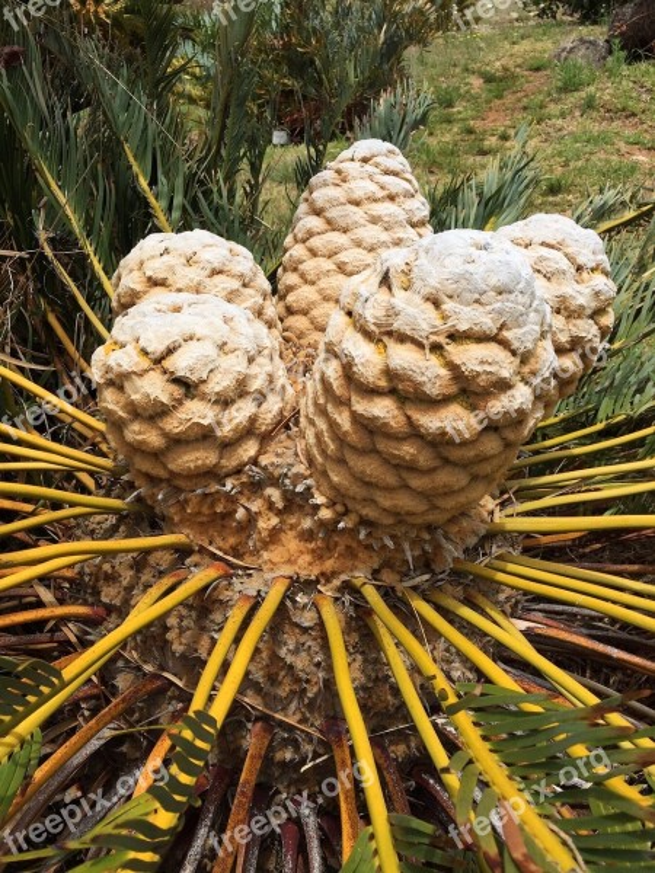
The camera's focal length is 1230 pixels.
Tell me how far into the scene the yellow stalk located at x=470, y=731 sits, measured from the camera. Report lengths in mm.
1112mm.

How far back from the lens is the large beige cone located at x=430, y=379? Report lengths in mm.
1183mm.

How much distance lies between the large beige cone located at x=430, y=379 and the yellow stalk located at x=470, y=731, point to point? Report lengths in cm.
33.2cm.

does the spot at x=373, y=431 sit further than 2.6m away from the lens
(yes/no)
No.

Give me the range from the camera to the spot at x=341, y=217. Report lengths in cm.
154.0cm.

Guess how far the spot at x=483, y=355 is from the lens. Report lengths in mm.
1182mm.

